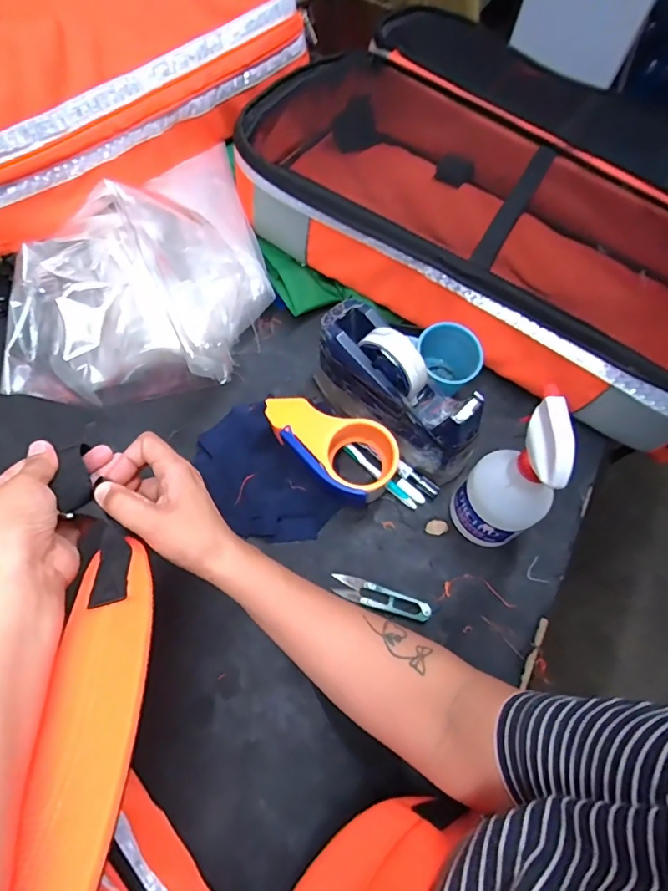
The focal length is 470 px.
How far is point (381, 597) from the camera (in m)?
0.481
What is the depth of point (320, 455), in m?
0.486
